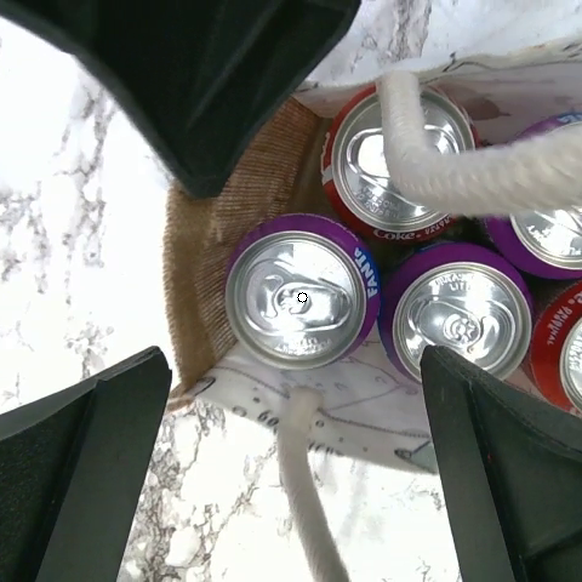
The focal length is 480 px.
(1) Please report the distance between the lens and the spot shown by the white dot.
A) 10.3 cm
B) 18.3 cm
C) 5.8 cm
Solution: B) 18.3 cm
